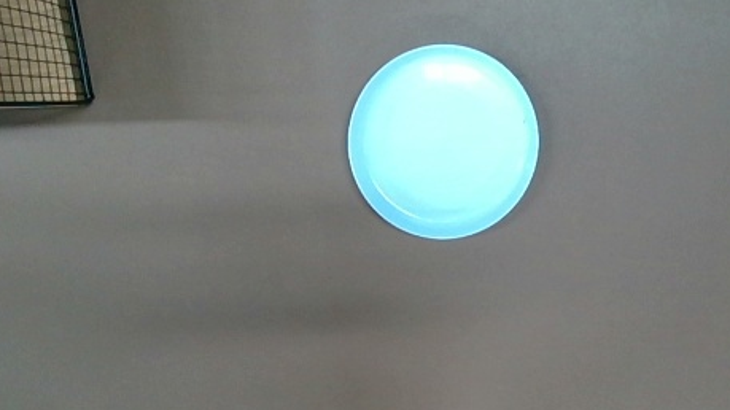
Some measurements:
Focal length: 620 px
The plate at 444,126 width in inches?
Approximately 7.3 inches.
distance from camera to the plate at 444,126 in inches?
The camera is 23.9 inches from the plate at 444,126.
